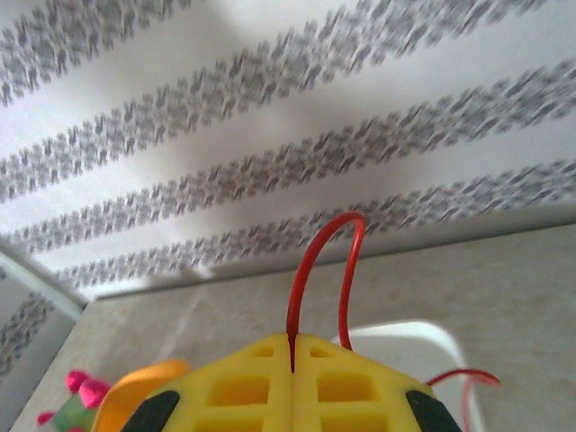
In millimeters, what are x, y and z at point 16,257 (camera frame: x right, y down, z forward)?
(-609, 85, 785)

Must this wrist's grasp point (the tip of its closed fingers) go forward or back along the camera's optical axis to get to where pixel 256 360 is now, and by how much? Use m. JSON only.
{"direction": "back", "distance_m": 0.018}

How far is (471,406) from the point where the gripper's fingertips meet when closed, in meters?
0.336

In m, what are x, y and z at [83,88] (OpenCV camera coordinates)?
(-0.282, -0.181, 0.482)

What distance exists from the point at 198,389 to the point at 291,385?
0.017 m

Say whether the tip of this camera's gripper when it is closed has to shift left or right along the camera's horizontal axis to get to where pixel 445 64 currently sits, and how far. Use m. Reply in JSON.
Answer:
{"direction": "right", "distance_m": 0.174}

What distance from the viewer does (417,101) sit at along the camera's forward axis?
42.5 centimetres

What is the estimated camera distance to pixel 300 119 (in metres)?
0.466

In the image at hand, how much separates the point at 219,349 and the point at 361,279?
26.6cm

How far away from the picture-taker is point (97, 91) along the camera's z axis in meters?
0.482

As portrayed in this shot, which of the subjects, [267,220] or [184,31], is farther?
[267,220]

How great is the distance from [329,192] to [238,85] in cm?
20.4

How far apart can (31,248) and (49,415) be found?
370 mm

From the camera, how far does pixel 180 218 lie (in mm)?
635

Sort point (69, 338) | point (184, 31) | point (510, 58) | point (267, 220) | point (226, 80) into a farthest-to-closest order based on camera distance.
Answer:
point (69, 338)
point (267, 220)
point (226, 80)
point (184, 31)
point (510, 58)

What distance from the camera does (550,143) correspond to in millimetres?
433

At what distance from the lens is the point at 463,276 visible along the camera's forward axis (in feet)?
1.653

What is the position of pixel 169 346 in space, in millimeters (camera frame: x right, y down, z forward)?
(-219, 233, 650)

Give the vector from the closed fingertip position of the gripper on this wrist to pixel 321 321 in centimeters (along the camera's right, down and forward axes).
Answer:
(5.2, 12.3, 45.8)

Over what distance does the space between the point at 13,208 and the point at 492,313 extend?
33.30 inches

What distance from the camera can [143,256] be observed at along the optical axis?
73.0 cm

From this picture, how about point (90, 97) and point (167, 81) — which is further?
point (90, 97)

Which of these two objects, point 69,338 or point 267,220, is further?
point 69,338

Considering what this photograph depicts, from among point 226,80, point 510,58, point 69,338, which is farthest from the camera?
point 69,338

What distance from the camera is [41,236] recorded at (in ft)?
2.415

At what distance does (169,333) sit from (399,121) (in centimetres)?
55.2

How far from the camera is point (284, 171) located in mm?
528
